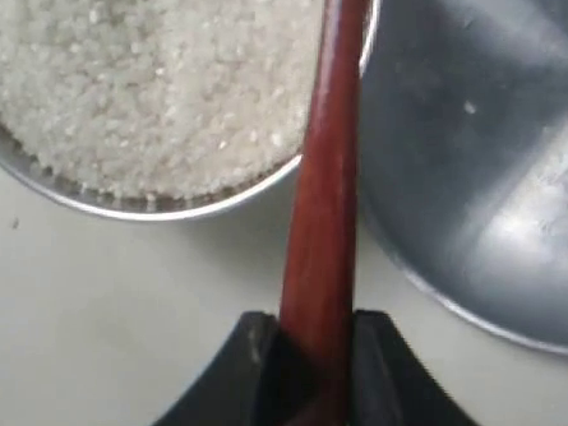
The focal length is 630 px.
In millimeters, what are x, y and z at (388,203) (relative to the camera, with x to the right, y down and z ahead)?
(40, -4, 237)

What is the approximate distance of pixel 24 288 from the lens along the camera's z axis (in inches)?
10.75

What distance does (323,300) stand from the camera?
0.350 feet

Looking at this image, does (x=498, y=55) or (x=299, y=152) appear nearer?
(x=299, y=152)

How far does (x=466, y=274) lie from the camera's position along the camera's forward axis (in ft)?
0.78

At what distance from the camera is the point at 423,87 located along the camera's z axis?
9.17 inches

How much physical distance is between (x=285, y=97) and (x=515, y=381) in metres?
0.15

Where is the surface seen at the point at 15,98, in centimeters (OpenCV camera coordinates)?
(-8.3, -3.5, 20.0)

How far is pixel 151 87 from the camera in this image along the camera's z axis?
19.8cm

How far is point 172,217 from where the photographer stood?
0.20 meters

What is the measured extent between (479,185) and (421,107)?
3.7 cm

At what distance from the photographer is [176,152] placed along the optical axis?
0.651 feet

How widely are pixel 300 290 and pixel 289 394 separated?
1.8 centimetres

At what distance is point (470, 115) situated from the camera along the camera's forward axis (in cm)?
23.3

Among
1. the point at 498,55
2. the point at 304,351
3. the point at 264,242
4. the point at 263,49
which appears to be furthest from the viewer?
the point at 264,242

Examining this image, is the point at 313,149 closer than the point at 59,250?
Yes

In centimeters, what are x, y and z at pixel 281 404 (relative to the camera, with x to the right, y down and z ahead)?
(0.0, 3.2, 10.8)

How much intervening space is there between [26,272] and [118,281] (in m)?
0.04

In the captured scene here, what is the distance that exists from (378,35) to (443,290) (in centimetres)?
9.9

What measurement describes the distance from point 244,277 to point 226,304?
0.045 feet

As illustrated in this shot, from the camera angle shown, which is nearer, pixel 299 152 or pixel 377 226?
pixel 299 152

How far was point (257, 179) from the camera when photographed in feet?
0.65

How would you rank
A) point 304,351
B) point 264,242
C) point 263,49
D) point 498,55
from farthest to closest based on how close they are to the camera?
point 264,242 → point 498,55 → point 263,49 → point 304,351
